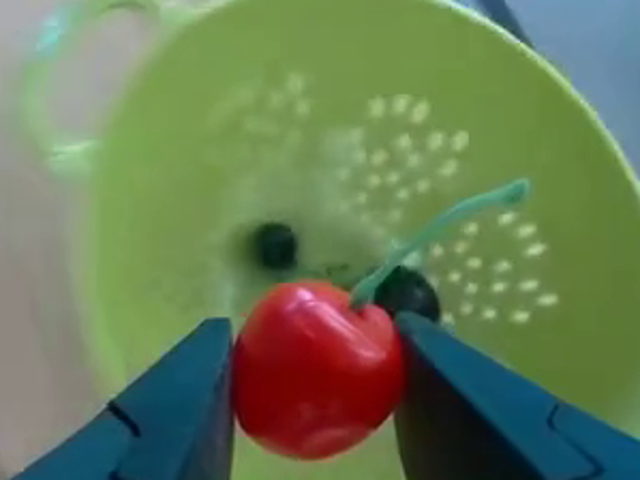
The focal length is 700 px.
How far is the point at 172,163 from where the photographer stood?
18.7cm

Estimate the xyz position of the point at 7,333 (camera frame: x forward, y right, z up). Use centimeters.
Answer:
(32.4, -15.1, -4.5)

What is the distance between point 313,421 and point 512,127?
141mm

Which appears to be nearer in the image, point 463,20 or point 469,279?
point 463,20

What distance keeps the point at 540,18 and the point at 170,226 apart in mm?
1758

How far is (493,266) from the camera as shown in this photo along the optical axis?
0.737 ft

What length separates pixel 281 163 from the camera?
0.215 metres

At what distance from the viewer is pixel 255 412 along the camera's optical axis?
98 mm

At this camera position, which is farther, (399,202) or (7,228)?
(7,228)

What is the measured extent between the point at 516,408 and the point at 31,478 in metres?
0.049

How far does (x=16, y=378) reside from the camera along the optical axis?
319 millimetres

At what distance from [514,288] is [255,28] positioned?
110 millimetres

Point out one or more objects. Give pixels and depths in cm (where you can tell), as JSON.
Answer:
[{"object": "lime-green bowl", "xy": [382, 262]}, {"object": "small red cherry", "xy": [315, 369], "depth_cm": 9.5}]

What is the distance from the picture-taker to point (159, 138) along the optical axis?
17.5 centimetres

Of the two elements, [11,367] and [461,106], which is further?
[11,367]

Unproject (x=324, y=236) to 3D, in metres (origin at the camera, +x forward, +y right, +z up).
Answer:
(0.221, 0.001, 0.001)

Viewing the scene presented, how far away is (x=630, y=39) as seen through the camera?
1853 mm

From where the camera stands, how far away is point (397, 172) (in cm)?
22.7
